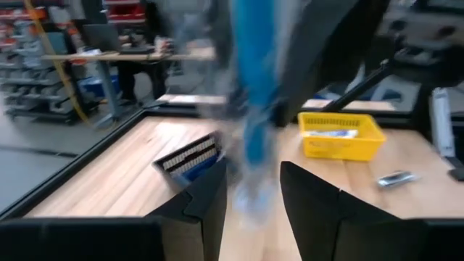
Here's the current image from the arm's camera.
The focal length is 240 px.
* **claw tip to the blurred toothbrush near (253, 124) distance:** 1.5 inches
